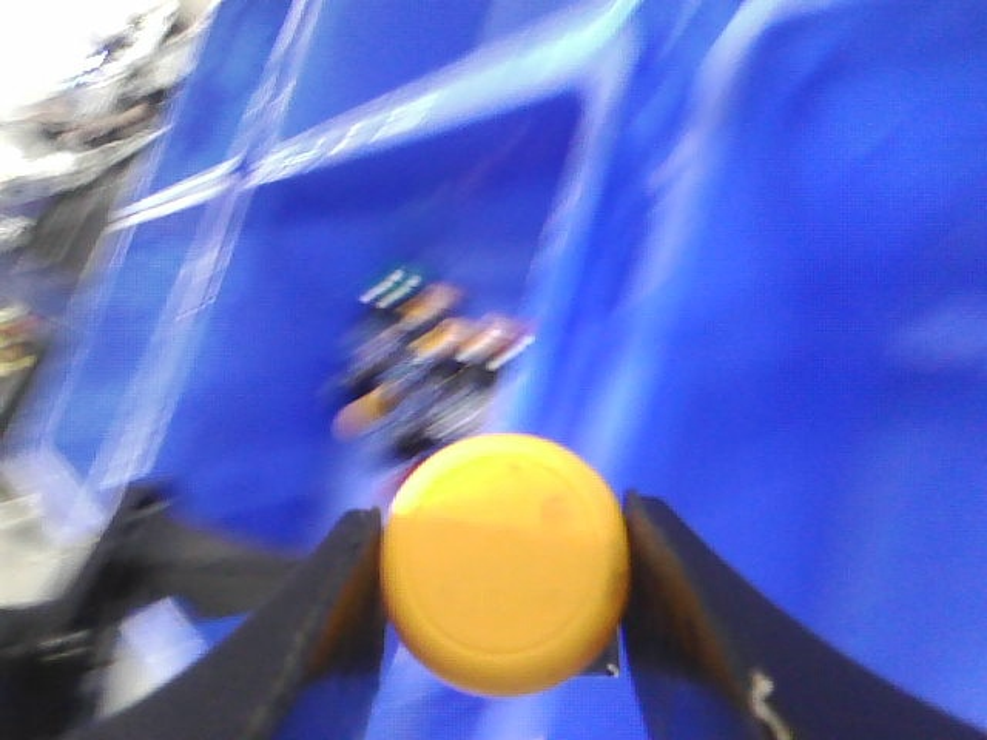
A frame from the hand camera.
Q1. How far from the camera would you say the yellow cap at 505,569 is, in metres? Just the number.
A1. 0.102

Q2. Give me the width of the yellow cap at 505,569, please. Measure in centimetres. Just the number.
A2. 3.4

